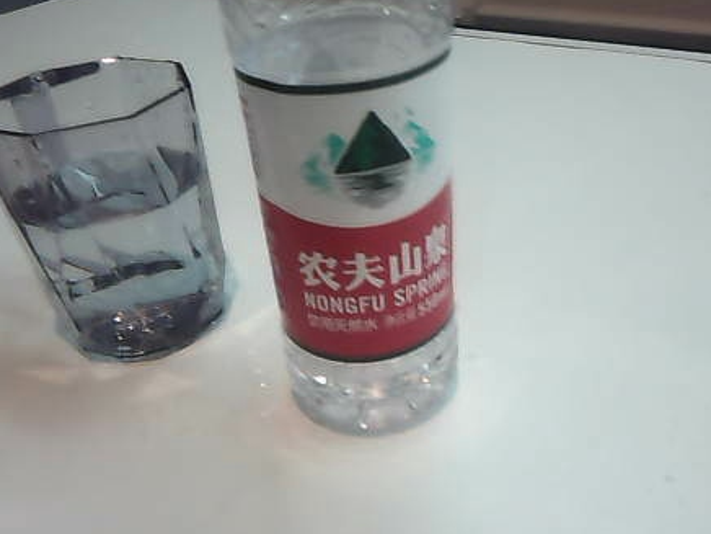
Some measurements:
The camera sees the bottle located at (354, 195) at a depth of 198 mm.
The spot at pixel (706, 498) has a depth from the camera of 218 mm.
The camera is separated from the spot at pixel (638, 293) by 309 mm.
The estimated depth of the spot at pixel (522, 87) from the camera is 530 mm.
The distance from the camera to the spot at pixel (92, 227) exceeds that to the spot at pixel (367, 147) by 76 mm.
